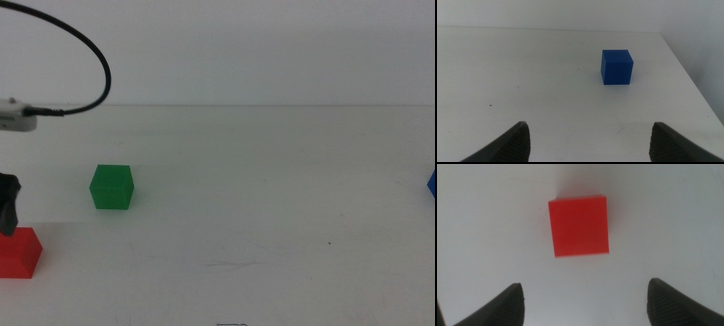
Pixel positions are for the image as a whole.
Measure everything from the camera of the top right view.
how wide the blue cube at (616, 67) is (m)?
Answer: 0.06
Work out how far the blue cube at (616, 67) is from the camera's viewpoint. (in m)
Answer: 0.37
